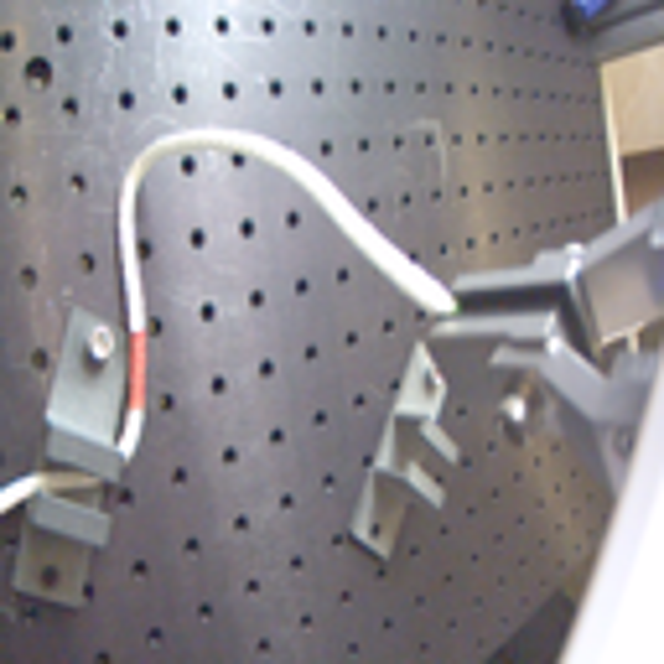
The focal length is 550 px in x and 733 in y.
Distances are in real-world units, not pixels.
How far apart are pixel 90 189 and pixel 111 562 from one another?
0.118 meters

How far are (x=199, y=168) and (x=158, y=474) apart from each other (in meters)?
0.103

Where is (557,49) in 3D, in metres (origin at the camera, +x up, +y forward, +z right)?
(0.180, 0.407, 0.184)

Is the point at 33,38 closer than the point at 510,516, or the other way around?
the point at 33,38

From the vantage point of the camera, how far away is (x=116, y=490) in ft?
0.698

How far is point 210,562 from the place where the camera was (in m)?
0.236

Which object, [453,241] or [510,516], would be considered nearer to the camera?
[453,241]

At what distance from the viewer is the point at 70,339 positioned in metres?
0.199

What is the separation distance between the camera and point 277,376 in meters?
0.257

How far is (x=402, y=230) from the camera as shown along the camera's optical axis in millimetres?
304

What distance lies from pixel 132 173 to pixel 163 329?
0.171ft

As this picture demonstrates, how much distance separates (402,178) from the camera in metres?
0.304

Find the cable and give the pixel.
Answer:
[272,153]

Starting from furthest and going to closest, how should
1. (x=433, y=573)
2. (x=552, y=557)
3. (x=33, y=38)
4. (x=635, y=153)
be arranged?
(x=635, y=153) > (x=552, y=557) > (x=433, y=573) > (x=33, y=38)

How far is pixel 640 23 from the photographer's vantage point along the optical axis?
1.360ft

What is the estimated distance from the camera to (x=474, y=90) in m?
0.347

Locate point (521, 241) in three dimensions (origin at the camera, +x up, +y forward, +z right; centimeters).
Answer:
(5.0, 36.9, 13.0)

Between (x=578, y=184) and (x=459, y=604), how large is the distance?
272mm
